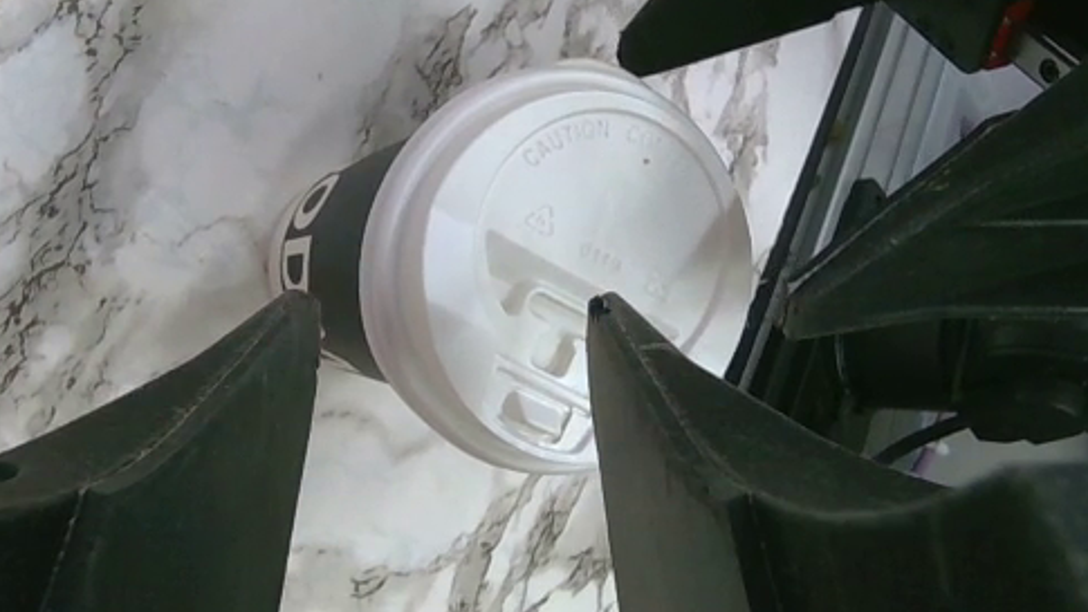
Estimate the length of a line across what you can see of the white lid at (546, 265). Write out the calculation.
Actual size ≈ 8.8 cm
Endpoints: (389, 382), (710, 145)
Apparent size = √((710 - 389)² + (382 - 145)²) = 399 px
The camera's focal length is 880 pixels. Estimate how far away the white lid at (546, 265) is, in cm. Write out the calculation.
Depth = focal length · actual size / apparent size = 880 · 8.8 / 399 = 19.4 cm
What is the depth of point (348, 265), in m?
0.205
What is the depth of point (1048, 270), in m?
0.169
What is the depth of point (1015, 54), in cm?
21.3
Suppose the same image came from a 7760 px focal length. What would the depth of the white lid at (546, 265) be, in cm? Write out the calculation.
Depth = focal length · actual size / apparent size = 7760 · 8.8 / 399 = 171.1 cm
